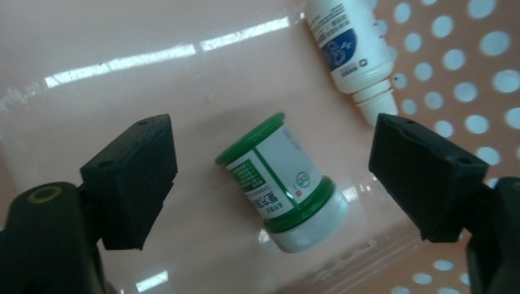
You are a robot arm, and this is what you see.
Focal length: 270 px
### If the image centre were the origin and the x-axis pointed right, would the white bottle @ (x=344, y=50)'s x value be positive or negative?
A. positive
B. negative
A

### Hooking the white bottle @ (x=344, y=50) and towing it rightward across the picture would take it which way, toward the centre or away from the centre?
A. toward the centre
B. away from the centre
B

